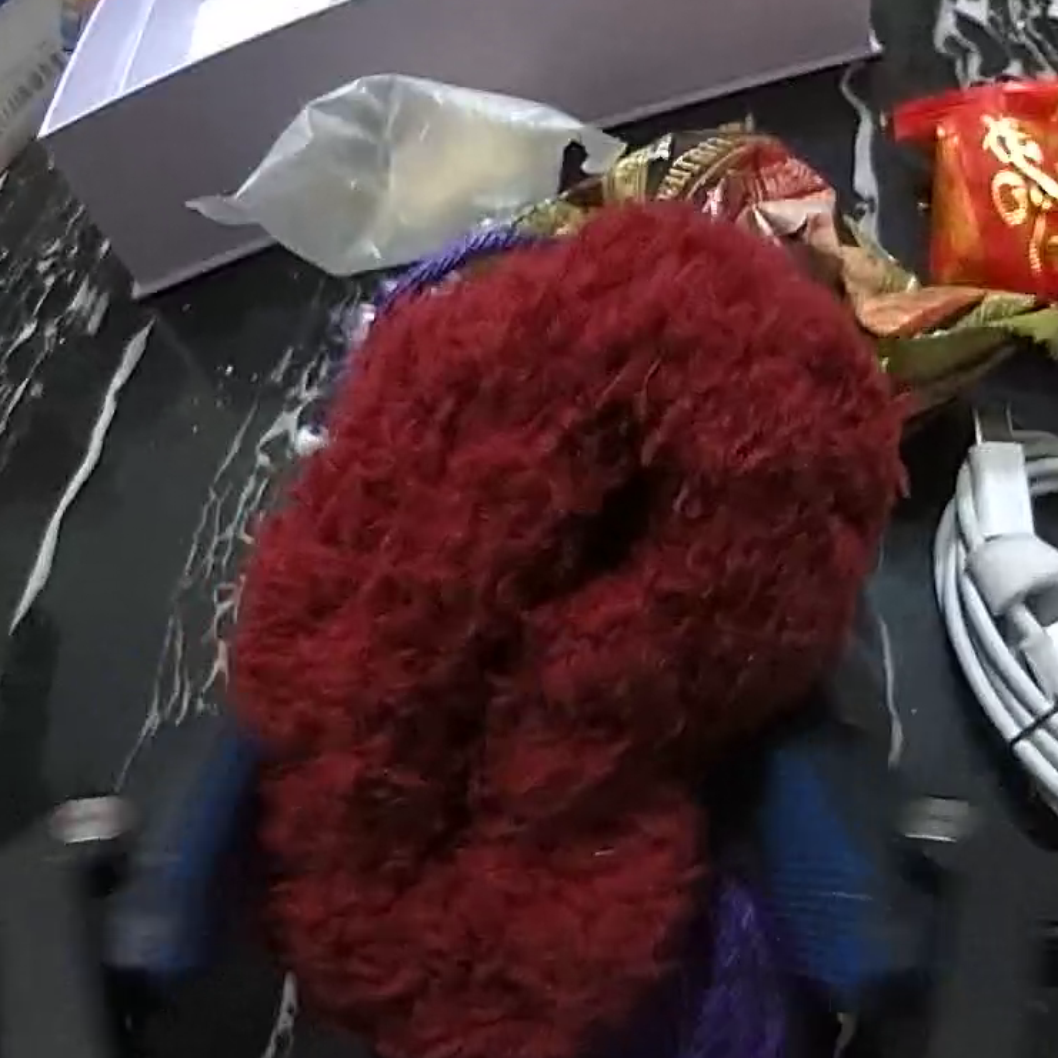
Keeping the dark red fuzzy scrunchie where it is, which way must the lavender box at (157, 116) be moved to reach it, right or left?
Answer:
right
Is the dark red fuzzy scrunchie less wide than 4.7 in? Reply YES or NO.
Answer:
YES
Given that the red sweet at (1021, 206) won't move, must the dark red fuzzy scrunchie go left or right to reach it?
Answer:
right
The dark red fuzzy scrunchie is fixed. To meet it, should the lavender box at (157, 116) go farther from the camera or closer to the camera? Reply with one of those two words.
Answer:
closer
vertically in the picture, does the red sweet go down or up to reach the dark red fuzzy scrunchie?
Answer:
down
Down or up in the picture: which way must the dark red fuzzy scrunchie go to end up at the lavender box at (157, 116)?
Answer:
up
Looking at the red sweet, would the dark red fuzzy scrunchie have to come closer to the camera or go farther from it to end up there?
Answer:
farther
